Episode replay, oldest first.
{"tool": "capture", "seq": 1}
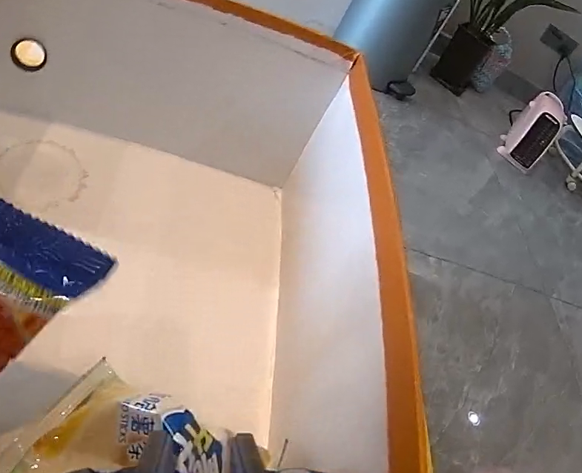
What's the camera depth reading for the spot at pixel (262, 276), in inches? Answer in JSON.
{"value_in": 12.5}

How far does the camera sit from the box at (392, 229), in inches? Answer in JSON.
{"value_in": 8.1}

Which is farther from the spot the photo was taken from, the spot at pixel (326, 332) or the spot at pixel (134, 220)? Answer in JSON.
{"value": "spot at pixel (134, 220)"}

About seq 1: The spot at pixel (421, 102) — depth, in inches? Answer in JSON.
{"value_in": 63.7}

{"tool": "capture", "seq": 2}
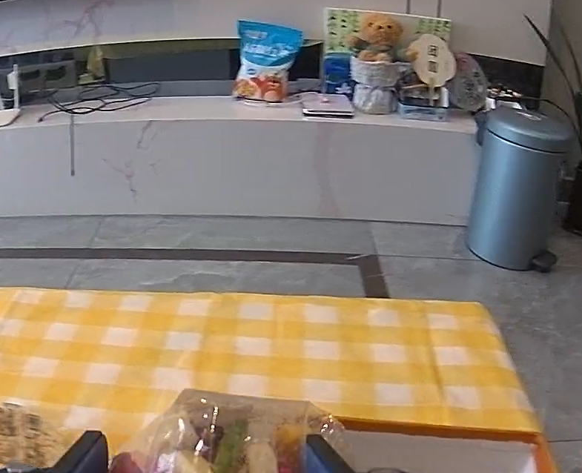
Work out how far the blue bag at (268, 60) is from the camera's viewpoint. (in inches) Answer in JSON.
{"value_in": 63.9}

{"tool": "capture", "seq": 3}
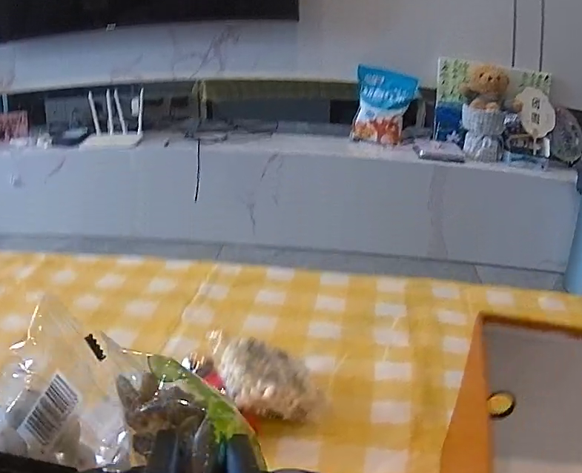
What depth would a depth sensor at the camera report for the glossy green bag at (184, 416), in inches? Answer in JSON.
{"value_in": 5.0}

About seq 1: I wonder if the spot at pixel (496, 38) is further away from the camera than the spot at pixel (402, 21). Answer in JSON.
{"value": true}

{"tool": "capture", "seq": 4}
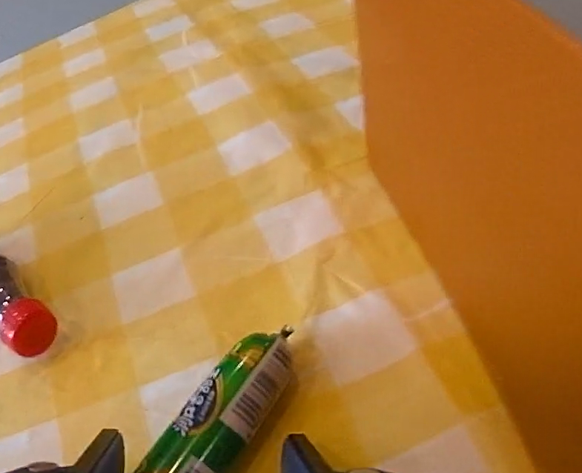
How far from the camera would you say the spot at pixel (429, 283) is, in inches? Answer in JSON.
{"value_in": 7.8}

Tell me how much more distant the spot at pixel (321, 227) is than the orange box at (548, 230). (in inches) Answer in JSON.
{"value_in": 4.0}

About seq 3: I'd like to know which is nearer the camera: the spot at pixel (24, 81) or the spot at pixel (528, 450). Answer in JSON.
{"value": "spot at pixel (528, 450)"}

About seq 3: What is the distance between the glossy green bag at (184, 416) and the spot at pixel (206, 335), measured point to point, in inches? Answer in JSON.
{"value_in": 15.4}

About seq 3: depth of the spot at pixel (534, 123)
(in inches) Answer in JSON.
{"value_in": 64.4}

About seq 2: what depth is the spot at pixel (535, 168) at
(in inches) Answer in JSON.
{"value_in": 52.6}

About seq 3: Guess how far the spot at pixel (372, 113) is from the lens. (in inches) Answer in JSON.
{"value_in": 68.5}

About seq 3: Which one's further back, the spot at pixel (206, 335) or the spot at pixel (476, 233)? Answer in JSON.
{"value": "spot at pixel (476, 233)"}

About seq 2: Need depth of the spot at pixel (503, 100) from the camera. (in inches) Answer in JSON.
{"value_in": 64.4}

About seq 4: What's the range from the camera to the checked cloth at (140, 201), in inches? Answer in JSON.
{"value_in": 9.8}

